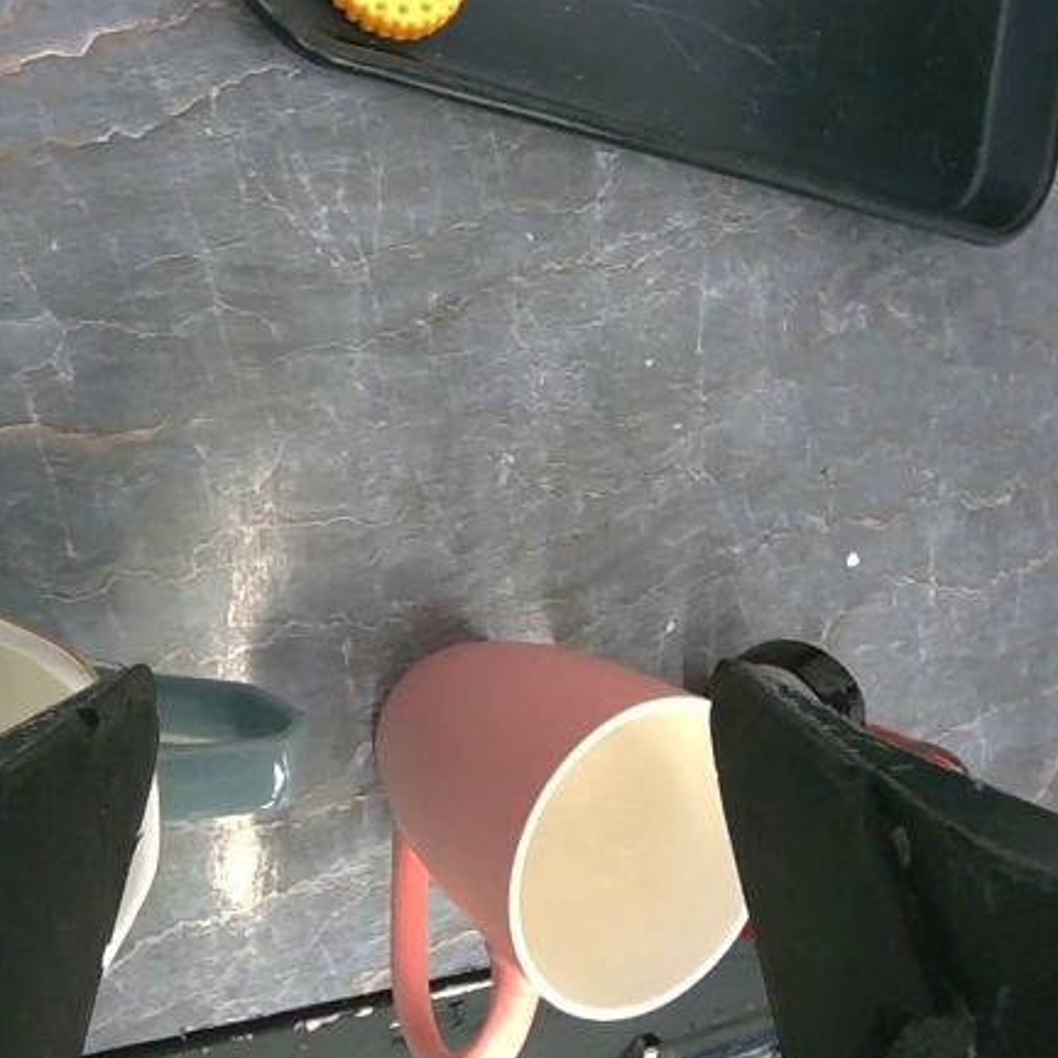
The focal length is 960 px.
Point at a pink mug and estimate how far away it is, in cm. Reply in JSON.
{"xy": [552, 775], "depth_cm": 21.3}
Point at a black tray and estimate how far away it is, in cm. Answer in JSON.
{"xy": [900, 99], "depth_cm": 36.8}
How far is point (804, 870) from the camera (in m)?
0.11
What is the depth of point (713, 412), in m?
0.35
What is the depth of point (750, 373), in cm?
35.7
